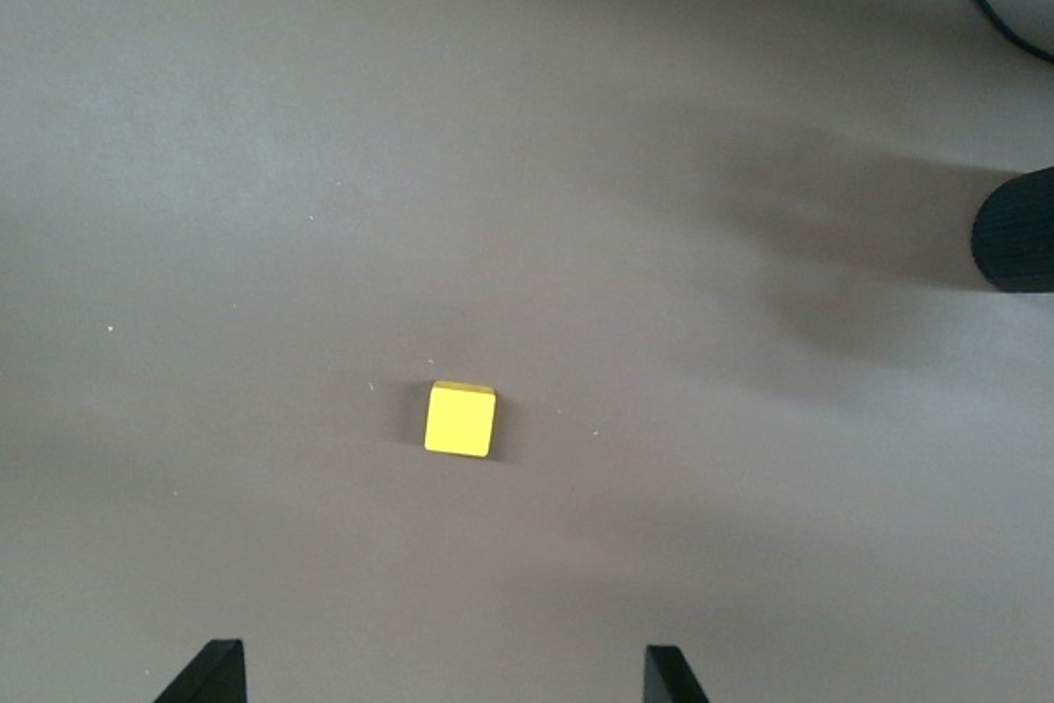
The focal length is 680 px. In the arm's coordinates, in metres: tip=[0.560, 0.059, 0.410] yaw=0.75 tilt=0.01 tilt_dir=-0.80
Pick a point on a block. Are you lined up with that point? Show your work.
Block: at (462, 410)
Where the gripper would land: (477, 431)
Error right in the picture ≈ -0.011 m
Error up in the picture ≈ 0.016 m
Picture right, in the arm's axes = (cos(yaw), sin(yaw)) = (cos(0.75), sin(0.75)) = (0.732, 0.682)
Picture up, in the arm's axes = (-sin(yaw), cos(yaw)) = (-0.682, 0.732)
Move = error right × picture right + error up × picture up = -0.011 × (0.732, 0.682) + 0.016 × (-0.682, 0.732) = (-0.019, 0.004) m
New position = tip + move = (0.560, 0.059) + (-0.019, 0.004) = (0.541, 0.063) m
Length of the move = √((-0.019)² + 0.004²) = 0.019 m
Lined up (within 0.02 m)? 0.019 < 0.02, so yes
